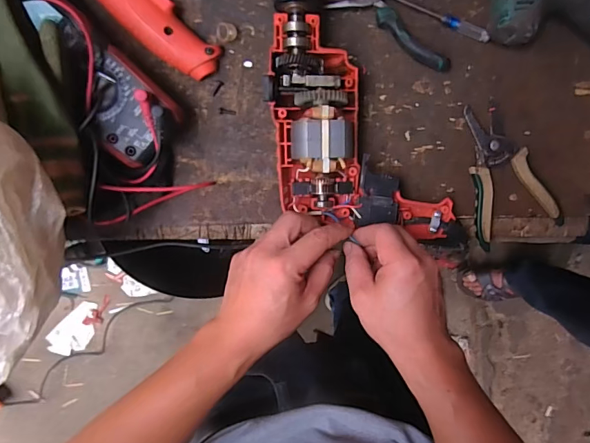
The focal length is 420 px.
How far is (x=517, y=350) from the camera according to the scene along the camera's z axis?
129.3cm

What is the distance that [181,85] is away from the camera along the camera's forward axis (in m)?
0.446

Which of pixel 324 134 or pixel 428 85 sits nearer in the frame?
pixel 324 134

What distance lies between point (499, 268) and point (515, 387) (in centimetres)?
44.1

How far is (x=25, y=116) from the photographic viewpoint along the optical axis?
35.7 cm

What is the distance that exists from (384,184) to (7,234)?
0.313 metres

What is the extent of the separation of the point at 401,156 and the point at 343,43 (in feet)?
0.441

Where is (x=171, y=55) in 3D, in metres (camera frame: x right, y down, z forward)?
(-0.121, -0.165, 0.432)

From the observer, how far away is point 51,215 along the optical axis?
0.344 m

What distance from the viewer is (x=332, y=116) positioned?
388 mm

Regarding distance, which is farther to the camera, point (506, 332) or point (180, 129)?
point (506, 332)

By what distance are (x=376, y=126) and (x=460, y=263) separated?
995mm

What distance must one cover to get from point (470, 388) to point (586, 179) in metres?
0.287

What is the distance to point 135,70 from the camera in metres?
0.407

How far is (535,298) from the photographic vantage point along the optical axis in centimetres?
105.4

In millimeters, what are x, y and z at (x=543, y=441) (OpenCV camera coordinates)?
(824, 729, 1313)

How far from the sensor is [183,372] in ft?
1.135

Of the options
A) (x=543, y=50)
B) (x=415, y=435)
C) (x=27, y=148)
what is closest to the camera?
(x=27, y=148)

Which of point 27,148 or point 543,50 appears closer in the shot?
point 27,148

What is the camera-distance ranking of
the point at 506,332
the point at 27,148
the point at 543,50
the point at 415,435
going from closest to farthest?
the point at 27,148 → the point at 415,435 → the point at 543,50 → the point at 506,332

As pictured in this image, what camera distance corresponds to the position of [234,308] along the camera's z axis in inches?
14.37

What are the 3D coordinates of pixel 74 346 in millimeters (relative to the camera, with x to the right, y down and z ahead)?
(-656, 377, 1320)

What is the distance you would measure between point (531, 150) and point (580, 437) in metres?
1.350
